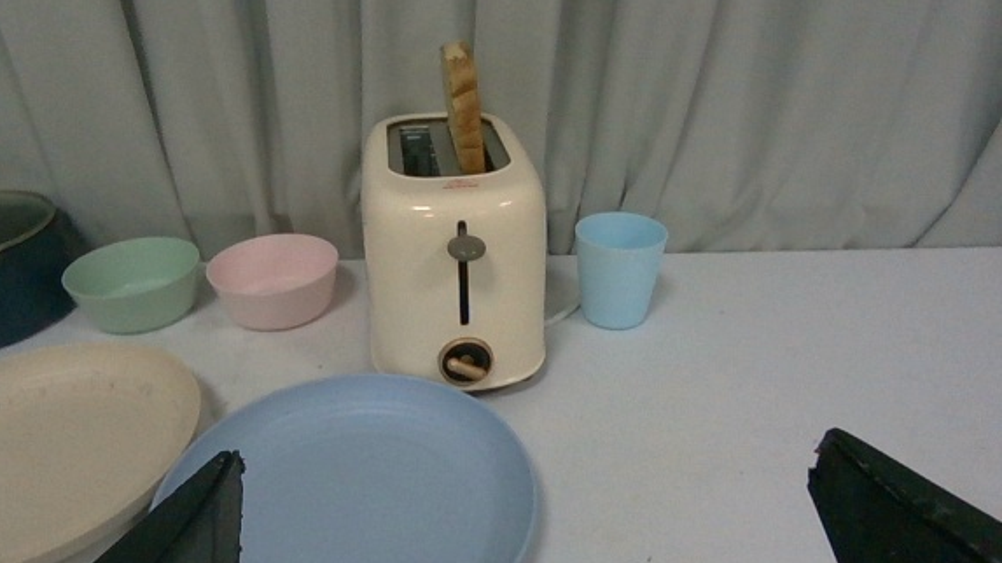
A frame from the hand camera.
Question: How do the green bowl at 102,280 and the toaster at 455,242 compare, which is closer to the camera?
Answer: the toaster

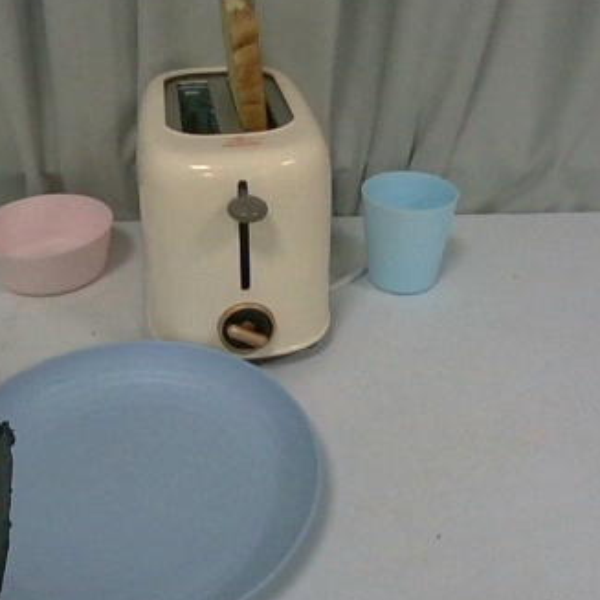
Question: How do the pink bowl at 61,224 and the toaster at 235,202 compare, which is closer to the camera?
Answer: the toaster

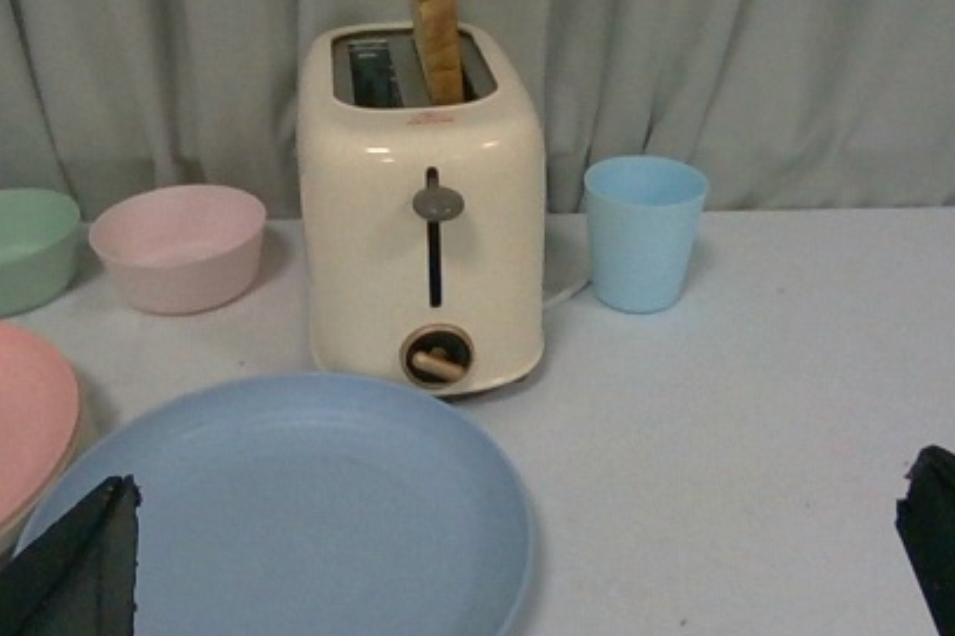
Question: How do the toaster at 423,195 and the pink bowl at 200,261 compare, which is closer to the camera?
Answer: the toaster

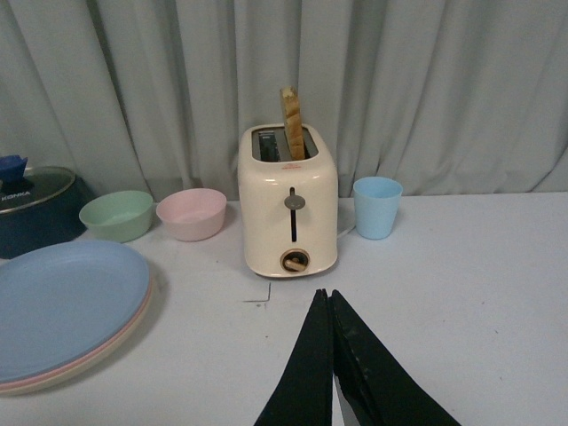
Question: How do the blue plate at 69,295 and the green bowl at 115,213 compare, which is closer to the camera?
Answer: the blue plate

